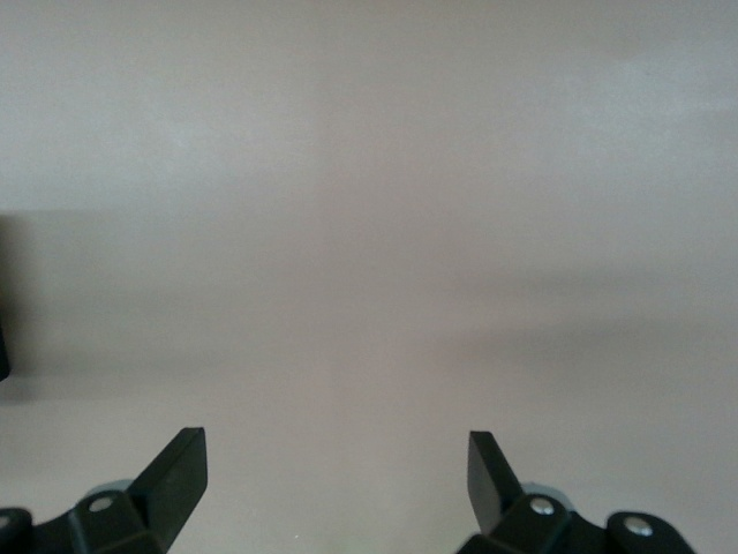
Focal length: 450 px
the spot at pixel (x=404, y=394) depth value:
59 centimeters.
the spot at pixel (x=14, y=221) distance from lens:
55 centimeters.
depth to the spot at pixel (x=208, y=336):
58 centimeters.
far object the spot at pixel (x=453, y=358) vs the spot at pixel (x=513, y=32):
The spot at pixel (x=453, y=358).
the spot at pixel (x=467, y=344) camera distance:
57 centimeters.
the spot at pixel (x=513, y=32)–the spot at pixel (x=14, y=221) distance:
64 centimeters.
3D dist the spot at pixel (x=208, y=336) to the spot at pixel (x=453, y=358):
32 centimeters.
